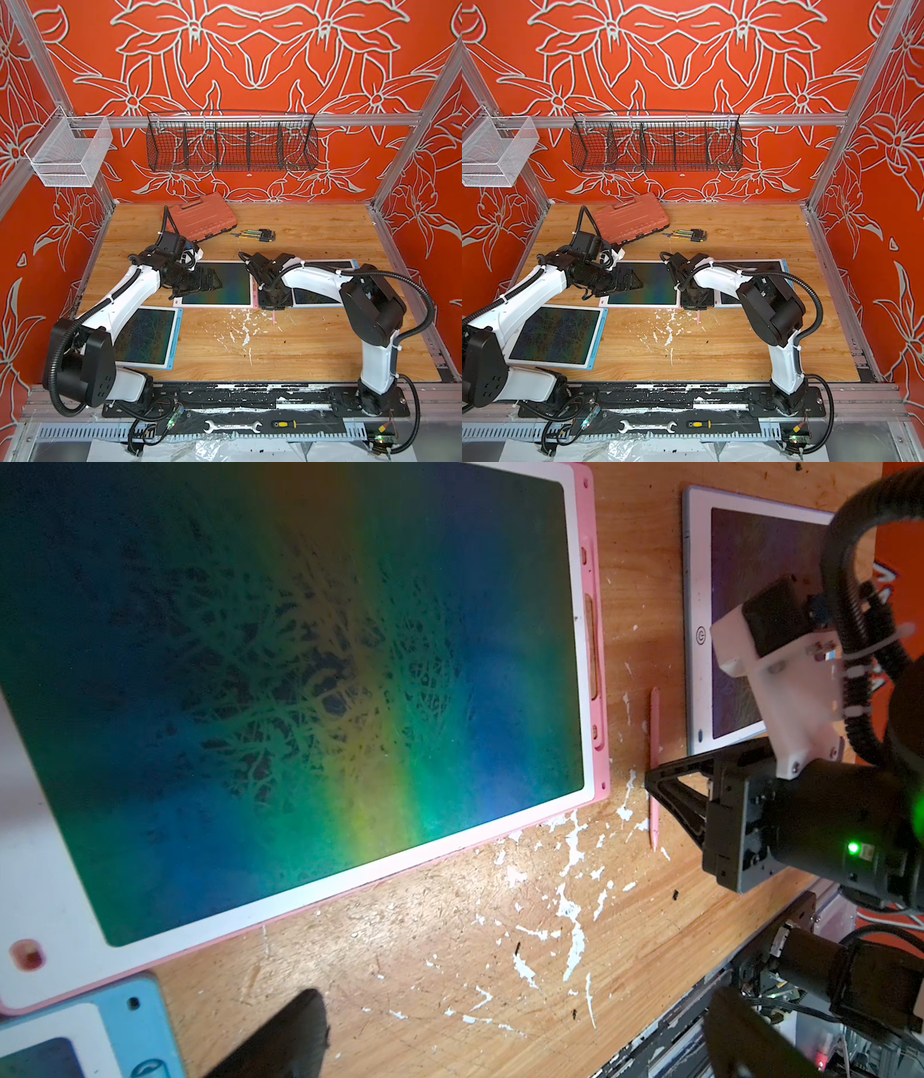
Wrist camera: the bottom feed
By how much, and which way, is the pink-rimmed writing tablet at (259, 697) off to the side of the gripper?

Maybe 10 centimeters to the left.

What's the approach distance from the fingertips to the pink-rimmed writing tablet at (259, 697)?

Approx. 9 centimeters.

